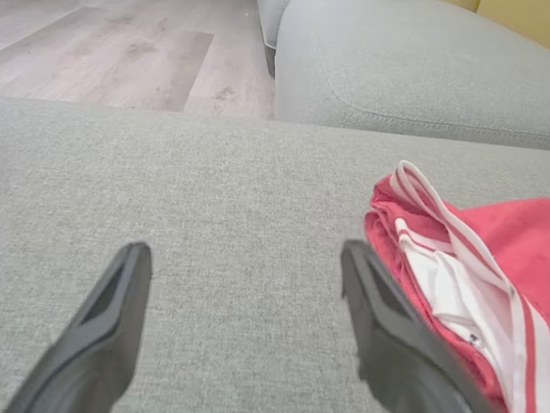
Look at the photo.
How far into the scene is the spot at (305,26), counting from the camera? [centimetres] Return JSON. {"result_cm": 108.7}
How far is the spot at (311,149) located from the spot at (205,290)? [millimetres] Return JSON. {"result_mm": 184}
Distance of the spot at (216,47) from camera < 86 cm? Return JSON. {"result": false}
